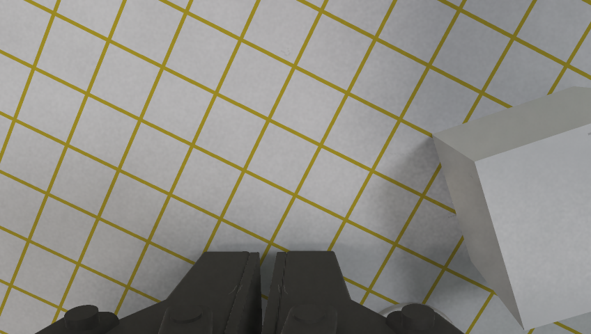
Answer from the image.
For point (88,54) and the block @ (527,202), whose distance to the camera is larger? It would be point (88,54).
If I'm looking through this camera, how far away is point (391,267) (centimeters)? Close to 10.9 cm.
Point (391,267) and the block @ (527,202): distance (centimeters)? ~4.0 cm
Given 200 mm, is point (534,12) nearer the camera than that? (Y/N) Y
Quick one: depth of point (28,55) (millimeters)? 103 mm or so.
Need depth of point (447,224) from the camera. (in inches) That's 4.2 in.
